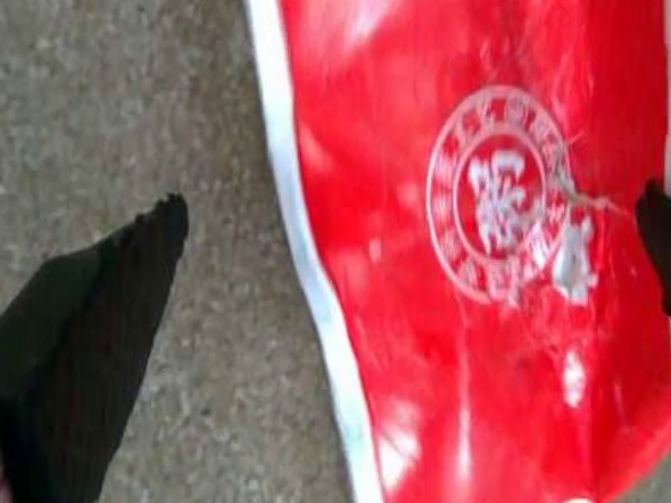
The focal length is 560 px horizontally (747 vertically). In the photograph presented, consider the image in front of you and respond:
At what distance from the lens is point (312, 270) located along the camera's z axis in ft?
0.475

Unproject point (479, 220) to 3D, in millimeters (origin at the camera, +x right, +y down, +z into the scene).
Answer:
(40, -7, 150)

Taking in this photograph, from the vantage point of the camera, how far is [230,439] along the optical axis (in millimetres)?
144

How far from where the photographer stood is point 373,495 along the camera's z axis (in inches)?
6.01

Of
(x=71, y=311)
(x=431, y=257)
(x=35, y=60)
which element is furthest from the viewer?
(x=431, y=257)

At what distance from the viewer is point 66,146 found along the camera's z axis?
0.425 ft

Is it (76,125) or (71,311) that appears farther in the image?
(76,125)

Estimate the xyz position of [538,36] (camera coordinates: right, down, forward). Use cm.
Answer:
(5.6, -4.5, 14.8)

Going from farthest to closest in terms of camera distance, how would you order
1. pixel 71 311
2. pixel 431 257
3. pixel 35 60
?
pixel 431 257, pixel 35 60, pixel 71 311

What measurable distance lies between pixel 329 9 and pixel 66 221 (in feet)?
0.239

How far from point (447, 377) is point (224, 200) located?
0.229 feet

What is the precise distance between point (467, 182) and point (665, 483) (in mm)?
113

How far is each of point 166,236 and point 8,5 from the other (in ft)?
0.179

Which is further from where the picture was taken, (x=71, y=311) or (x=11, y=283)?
(x=11, y=283)

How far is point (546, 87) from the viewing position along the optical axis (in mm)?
150

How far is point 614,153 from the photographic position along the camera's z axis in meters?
0.152

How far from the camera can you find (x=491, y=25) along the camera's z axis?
0.478 feet

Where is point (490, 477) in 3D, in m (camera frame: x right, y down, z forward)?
(0.044, 0.048, 0.157)

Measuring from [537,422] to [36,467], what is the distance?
0.432 feet

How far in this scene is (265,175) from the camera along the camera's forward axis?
0.464ft

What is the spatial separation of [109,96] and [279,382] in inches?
2.62

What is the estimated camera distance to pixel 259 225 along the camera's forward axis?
0.466ft

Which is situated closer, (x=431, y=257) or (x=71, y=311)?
(x=71, y=311)
